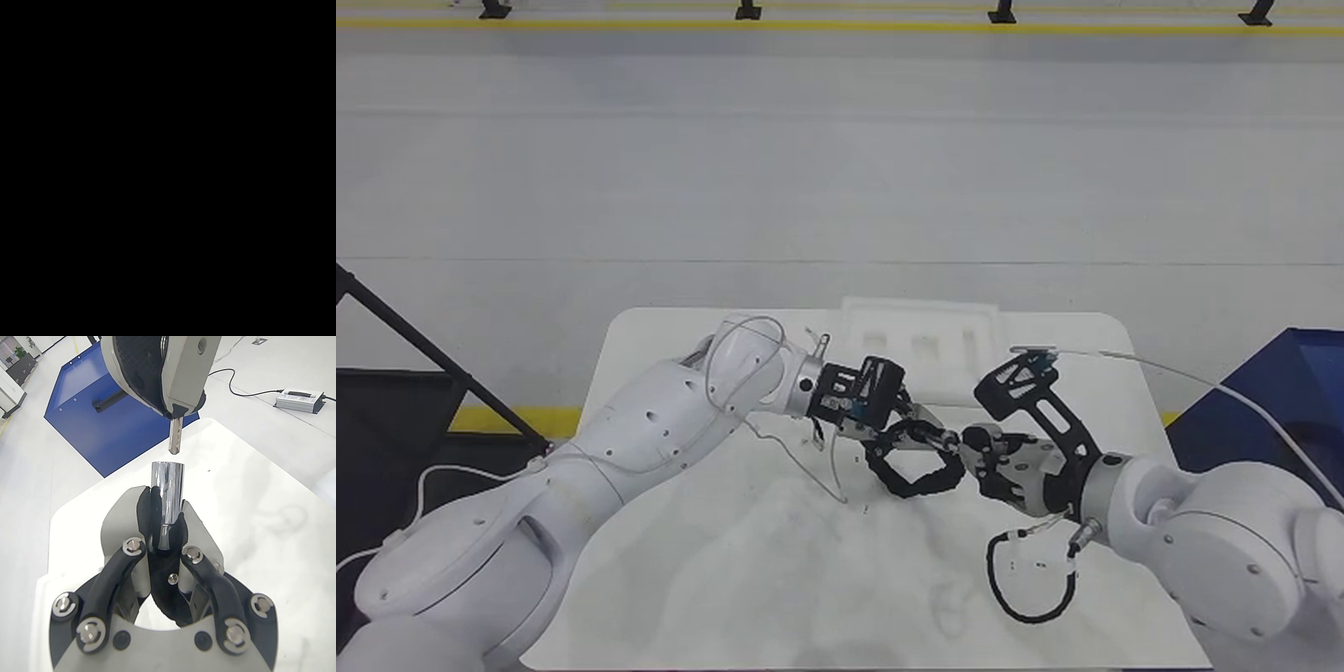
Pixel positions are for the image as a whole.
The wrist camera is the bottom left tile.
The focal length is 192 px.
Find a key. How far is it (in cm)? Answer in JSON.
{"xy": [175, 438], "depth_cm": 10.9}
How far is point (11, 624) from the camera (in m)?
1.222
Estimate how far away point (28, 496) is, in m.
2.071
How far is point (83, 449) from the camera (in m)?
0.613
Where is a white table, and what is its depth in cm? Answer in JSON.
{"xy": [280, 552], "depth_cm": 30.2}
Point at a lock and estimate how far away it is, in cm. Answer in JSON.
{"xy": [166, 485], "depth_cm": 11.7}
